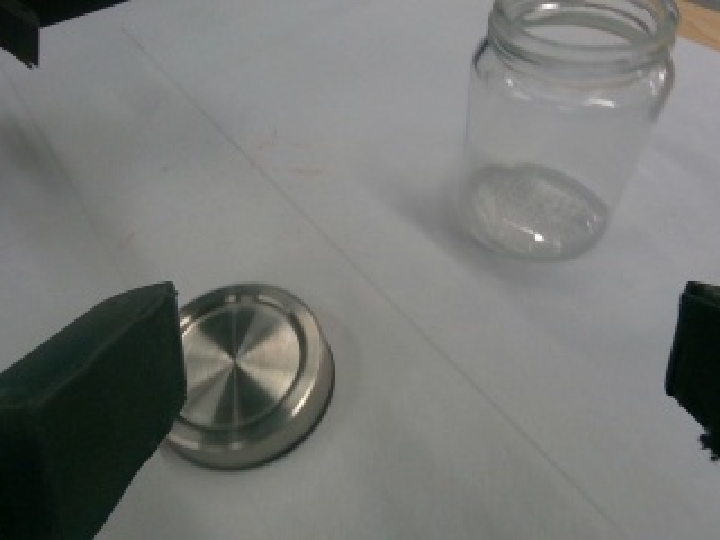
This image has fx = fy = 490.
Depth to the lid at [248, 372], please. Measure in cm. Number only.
18.9
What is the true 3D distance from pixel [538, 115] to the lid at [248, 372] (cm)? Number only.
14.7
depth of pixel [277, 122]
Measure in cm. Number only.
31.5
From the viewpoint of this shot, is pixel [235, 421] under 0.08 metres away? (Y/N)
N.
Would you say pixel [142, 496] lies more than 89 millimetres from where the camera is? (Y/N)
Y.
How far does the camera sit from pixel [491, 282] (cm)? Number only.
22.2
